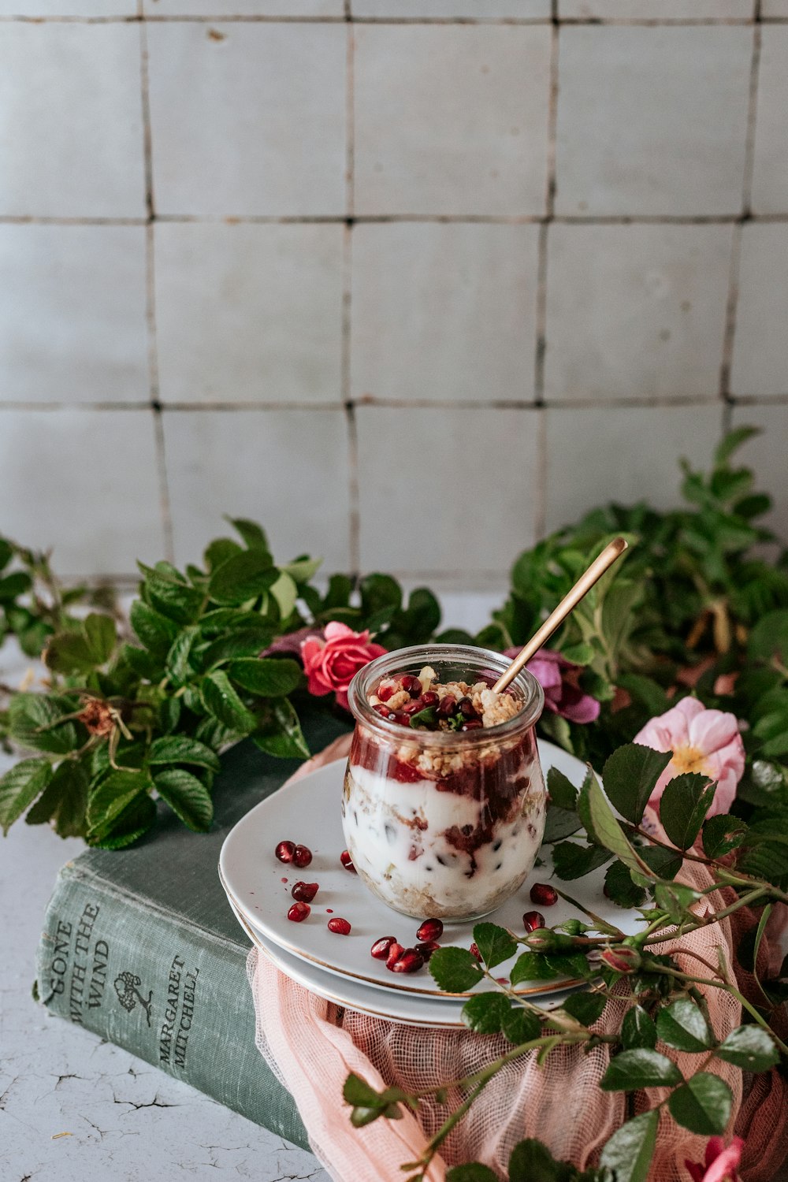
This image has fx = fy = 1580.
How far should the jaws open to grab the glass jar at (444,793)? Approx. 0.074 m
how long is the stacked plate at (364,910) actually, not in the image Approx. 0.160 m
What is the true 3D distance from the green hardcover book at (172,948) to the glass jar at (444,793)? Approx. 0.142 m
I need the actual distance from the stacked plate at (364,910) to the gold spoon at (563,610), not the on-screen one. Approx. 0.139 m
